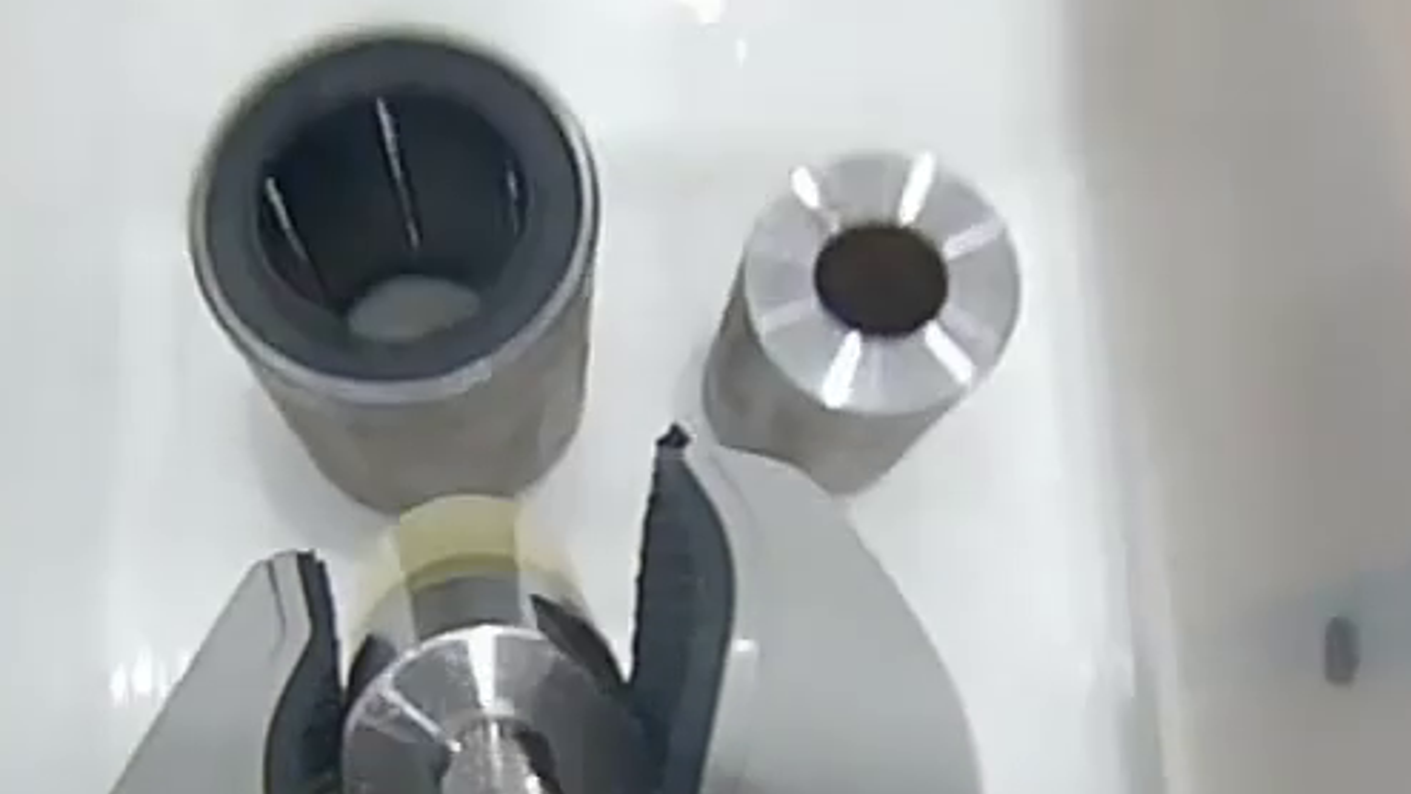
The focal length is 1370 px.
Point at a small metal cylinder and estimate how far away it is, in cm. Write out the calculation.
Pixel: (881, 287)
Opposite edges: (740, 263), (989, 370)
Size in pixels = √((989 - 740)² + (370 - 263)²) = 271 px
Actual size ≈ 3.7 cm
Distance from the camera = focal length × actual size / size in pixels = 1370 × 3.7 / 271 = 18.7 cm
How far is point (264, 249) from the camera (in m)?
0.173
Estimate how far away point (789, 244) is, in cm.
18.8
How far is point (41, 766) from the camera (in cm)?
22.9
